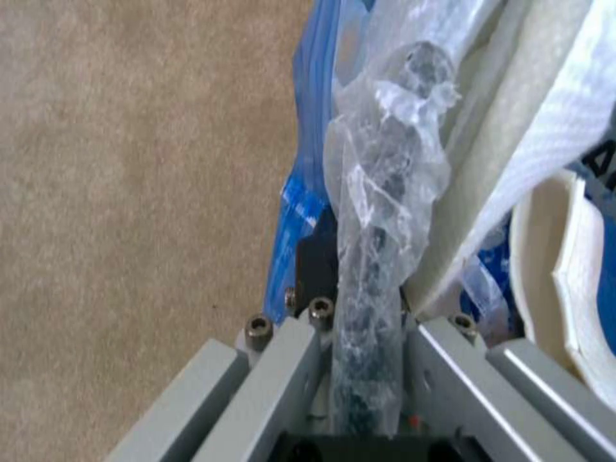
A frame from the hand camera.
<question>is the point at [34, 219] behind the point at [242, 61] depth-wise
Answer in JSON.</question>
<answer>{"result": false}</answer>
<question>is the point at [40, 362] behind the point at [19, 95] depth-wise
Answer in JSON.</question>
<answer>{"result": false}</answer>
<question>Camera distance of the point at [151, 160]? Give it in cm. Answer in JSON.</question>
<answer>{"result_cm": 45.7}</answer>
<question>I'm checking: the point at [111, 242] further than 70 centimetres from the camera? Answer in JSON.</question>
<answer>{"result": false}</answer>
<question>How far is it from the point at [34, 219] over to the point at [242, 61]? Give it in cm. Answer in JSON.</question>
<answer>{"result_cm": 34.5}</answer>
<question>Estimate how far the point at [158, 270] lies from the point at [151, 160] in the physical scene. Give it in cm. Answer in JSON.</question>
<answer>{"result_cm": 12.6}</answer>
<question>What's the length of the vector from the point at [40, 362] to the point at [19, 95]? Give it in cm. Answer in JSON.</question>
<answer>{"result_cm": 30.3}</answer>
